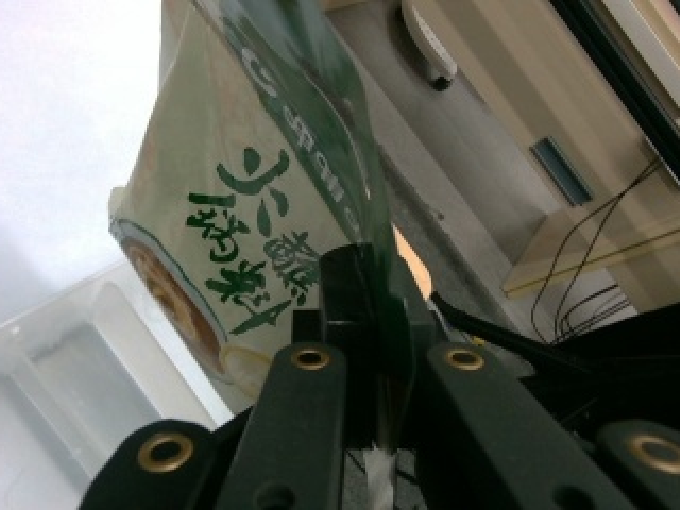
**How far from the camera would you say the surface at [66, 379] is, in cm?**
Around 25.7 centimeters.

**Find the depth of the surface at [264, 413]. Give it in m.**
Around 0.060 meters.

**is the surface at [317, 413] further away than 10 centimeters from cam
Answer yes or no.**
no

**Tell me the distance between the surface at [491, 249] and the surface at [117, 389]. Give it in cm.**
Best guess: 151.2 centimeters.

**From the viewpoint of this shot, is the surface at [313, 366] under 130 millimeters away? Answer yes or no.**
yes

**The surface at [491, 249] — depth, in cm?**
I'd say 162.7 centimeters.

